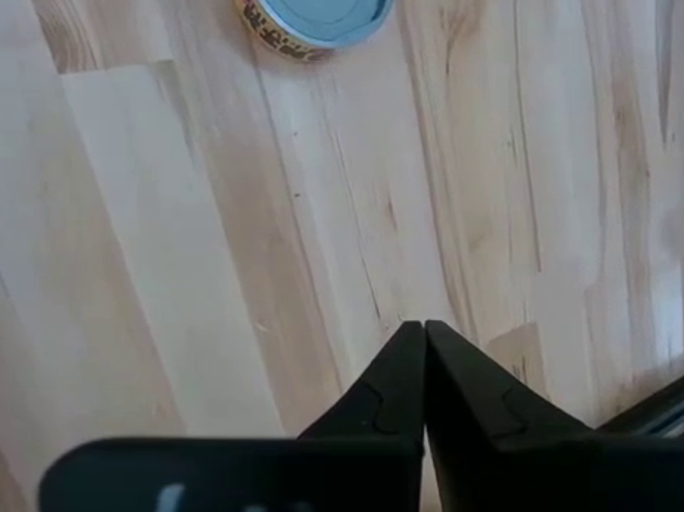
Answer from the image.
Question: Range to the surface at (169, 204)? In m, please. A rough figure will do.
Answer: 0.22 meters.

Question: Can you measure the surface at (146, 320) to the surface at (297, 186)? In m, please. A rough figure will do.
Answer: 0.09 meters.

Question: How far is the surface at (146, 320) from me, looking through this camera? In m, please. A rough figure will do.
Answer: 0.22 meters.

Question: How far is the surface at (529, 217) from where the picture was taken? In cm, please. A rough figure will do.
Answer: 30 centimeters.

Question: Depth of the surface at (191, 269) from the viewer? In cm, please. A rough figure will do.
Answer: 23 centimeters.

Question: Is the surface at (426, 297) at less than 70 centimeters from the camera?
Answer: Yes.

